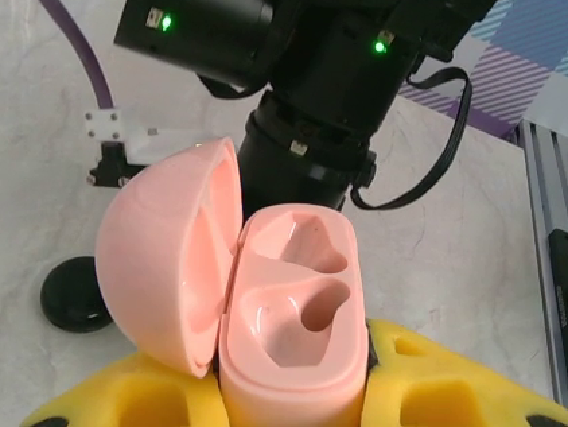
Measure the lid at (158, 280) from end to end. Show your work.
Actual span ≈ 2.9 cm
Endpoints: (144, 351), (186, 151)
Apparent span = √((186 - 144)² + (351 - 151)²) = 204 px
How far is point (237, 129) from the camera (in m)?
0.503
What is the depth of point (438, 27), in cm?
19.4
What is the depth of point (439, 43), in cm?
19.9
